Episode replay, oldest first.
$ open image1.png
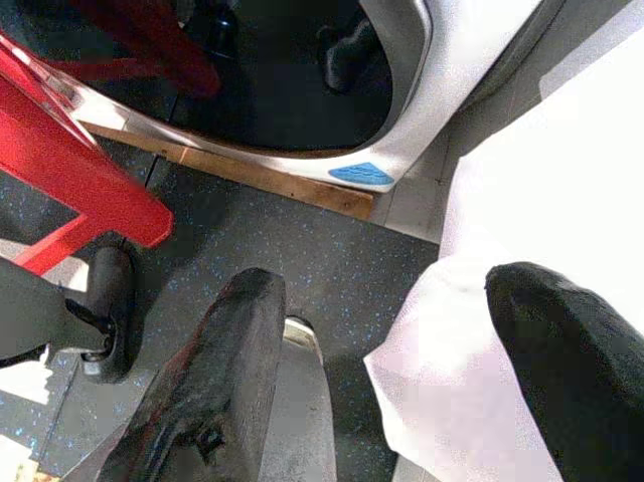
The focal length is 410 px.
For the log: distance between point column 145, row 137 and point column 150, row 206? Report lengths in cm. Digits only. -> 23.2
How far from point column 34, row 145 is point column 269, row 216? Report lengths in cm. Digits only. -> 32.3
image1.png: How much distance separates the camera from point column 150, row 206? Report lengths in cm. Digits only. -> 56.5
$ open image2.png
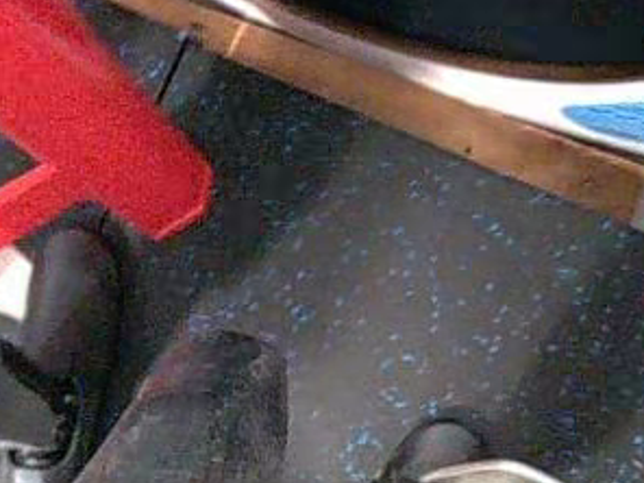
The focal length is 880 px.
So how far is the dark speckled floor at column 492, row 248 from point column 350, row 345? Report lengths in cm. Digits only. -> 12.0
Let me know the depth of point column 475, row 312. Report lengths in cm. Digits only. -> 61.2
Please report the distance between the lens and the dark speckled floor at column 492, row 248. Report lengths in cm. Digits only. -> 61.6
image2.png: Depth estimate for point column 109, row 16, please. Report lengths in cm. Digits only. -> 68.7
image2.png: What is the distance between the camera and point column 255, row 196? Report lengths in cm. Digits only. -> 64.2
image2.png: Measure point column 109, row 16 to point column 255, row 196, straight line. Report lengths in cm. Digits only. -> 18.7
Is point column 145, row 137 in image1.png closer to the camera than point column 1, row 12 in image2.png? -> Nope.
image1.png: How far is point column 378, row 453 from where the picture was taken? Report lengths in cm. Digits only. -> 60.3
